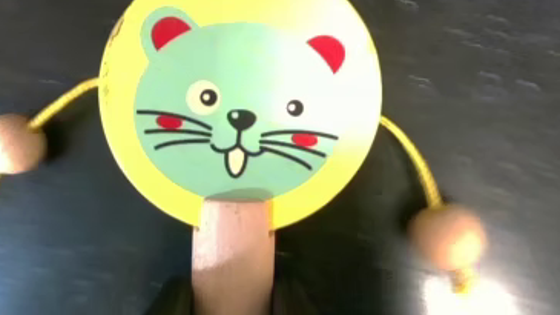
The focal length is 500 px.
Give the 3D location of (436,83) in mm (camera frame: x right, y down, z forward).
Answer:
(30, -14, 99)

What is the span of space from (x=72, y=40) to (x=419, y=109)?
71 millimetres

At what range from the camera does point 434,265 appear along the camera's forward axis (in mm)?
102

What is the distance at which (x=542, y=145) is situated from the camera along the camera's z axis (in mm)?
100

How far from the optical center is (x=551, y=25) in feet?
0.325

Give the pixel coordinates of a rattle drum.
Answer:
(240, 97)

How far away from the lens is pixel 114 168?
0.102 meters

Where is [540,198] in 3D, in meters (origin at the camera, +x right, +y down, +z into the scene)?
(0.049, 0.008, 0.101)

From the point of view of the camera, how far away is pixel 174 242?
10.2cm

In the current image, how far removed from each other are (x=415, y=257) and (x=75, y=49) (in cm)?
8.0

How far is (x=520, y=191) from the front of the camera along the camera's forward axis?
0.101 meters

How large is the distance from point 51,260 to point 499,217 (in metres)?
0.090

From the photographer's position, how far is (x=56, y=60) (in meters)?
0.099

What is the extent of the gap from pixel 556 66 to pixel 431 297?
0.050 meters

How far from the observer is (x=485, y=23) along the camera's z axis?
0.099 metres
